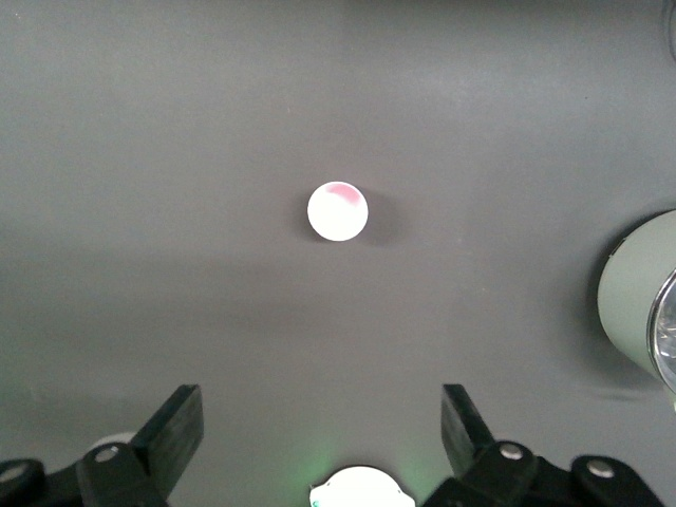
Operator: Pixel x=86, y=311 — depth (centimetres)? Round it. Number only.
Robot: 67
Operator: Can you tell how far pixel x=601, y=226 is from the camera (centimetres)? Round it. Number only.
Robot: 59
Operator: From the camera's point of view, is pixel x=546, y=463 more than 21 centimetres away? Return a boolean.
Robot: False
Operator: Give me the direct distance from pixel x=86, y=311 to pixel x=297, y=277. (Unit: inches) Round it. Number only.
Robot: 14
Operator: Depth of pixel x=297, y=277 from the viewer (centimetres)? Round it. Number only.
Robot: 63
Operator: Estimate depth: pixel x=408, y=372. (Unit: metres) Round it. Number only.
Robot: 0.66
